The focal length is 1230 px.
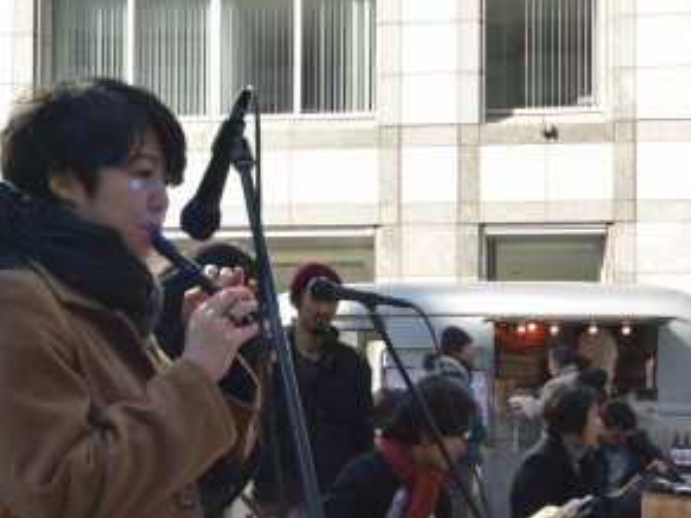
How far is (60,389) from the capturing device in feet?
5.98

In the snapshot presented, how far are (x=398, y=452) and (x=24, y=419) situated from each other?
3605 mm

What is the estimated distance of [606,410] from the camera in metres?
8.27

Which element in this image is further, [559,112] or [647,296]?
[559,112]

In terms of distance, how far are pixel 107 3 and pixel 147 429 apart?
17.6 m

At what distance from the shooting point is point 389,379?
11.3 metres

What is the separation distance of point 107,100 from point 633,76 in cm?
1585

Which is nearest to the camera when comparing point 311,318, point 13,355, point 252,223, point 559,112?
point 13,355

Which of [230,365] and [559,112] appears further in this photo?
[559,112]

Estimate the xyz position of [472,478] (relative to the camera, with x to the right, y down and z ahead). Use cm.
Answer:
(52, 91, 504)

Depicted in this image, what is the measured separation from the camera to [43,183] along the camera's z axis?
2111 millimetres

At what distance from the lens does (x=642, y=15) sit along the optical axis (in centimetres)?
1728

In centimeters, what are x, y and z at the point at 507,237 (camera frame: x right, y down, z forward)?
(223, -27, 1725)

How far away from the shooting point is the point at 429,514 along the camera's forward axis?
535 centimetres

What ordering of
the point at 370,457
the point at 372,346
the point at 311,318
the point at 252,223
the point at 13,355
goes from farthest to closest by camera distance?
the point at 372,346
the point at 311,318
the point at 370,457
the point at 252,223
the point at 13,355

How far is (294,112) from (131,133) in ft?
52.9

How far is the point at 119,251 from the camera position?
2.03m

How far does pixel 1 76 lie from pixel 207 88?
2.97 meters

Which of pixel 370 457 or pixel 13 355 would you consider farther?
pixel 370 457

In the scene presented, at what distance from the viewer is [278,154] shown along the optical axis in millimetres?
17444

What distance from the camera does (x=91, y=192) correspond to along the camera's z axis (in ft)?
6.80

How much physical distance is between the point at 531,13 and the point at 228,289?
1667cm

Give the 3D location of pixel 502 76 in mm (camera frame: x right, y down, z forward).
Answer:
(2223, -2564, 17951)
